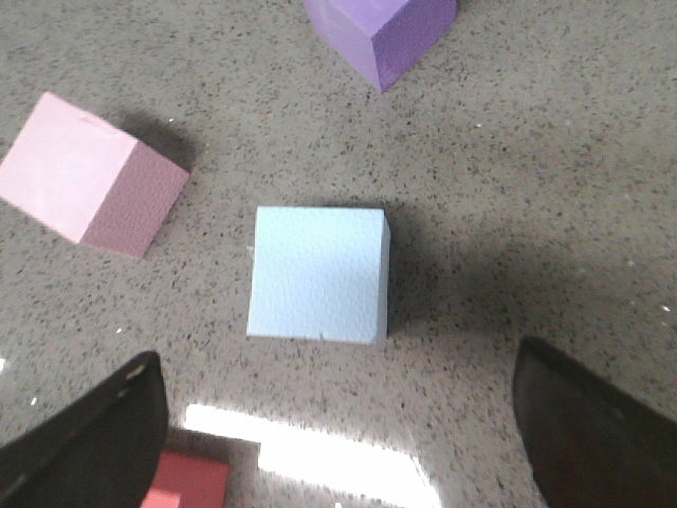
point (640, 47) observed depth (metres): 0.286
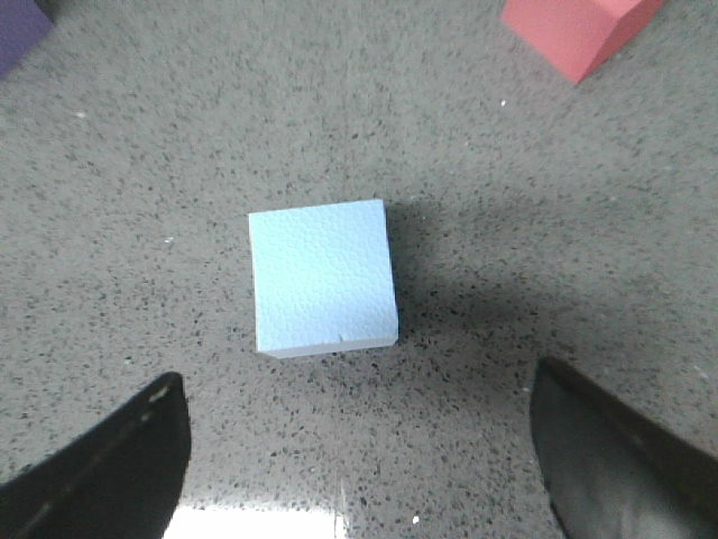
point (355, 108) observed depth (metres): 0.319
